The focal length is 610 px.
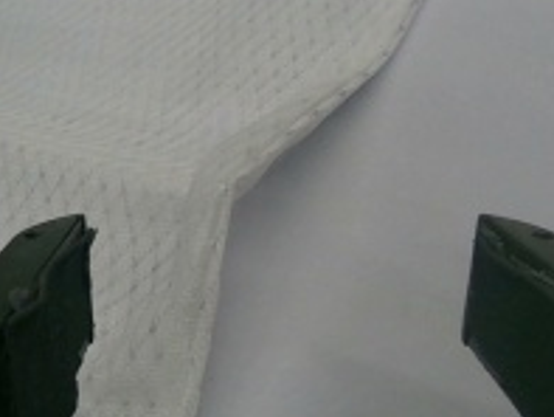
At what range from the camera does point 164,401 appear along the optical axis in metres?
0.150

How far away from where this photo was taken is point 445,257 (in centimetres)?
16.0

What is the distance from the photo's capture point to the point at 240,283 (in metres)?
0.165

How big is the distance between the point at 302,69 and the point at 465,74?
5.0 centimetres

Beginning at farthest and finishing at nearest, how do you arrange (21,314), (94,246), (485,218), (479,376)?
(94,246), (479,376), (485,218), (21,314)

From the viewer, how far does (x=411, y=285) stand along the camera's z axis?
0.158 meters

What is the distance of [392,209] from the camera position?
16.9 centimetres

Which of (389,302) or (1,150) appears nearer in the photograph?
(389,302)

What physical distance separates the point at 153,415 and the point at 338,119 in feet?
0.327

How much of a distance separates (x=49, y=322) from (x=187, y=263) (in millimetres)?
88

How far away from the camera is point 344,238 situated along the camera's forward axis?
0.167 meters

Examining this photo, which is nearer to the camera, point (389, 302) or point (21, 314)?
point (21, 314)

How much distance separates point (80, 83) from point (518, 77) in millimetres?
143

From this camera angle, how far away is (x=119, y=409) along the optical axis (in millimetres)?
151

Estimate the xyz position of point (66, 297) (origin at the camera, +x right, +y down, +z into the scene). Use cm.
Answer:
(-3.0, 1.3, 8.4)

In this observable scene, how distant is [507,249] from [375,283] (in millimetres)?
68

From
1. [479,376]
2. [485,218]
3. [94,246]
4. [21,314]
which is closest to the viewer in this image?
[21,314]

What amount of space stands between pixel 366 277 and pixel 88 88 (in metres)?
0.119

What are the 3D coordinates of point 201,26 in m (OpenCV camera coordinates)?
(-0.027, -0.065, 0.218)

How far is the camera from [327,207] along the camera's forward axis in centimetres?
17.2

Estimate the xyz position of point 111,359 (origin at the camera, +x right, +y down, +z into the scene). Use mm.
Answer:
(-44, 40, 158)

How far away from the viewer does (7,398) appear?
0.217 ft

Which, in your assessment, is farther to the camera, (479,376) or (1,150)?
(1,150)
